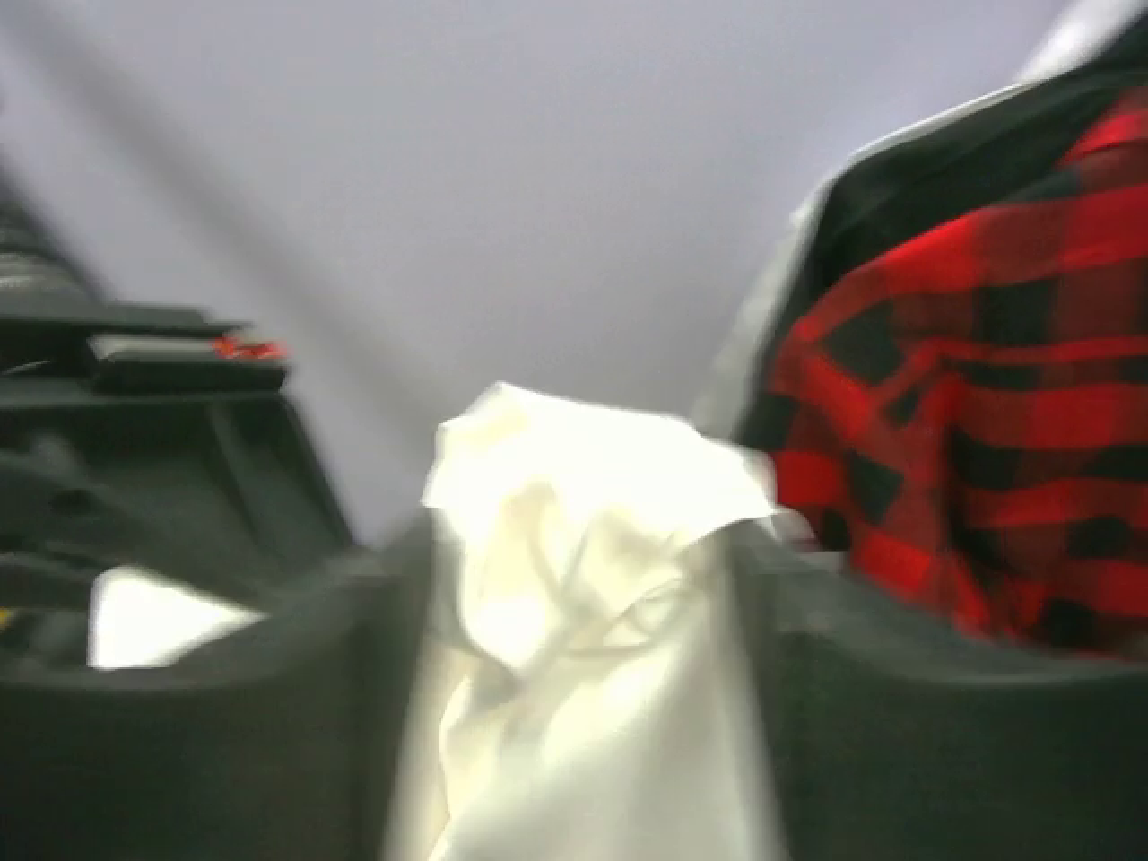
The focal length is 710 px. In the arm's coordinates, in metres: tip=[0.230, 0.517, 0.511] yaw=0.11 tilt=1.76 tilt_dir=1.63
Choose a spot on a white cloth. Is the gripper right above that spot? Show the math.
White cloth: pixel (587, 730)
Going straight down, the gripper lands at: (580, 514)
Gap right in the image ≈ -0.004 m
Gap up in the image ≈ -0.037 m
Image right, in the arm's axes = (cos(yaw), sin(yaw)) = (cos(0.11), sin(0.11)) = (0.994, 0.110)
Image up, in the arm's axes = (-sin(yaw), cos(yaw)) = (-0.110, 0.994)
Move = gap right × image right + gap up × image up = -0.004 × (0.994, 0.110) + (-0.037) × (-0.110, 0.994) = (0.000, -0.037) m
New position = tip + move = (0.230, 0.517) + (0.000, -0.037) = (0.230, 0.480) m
Distance to move = √(0.000² + (-0.037)²) = 0.037 m
Lined up (within 0.02 m)? 0.037 ≥ 0.02, so no
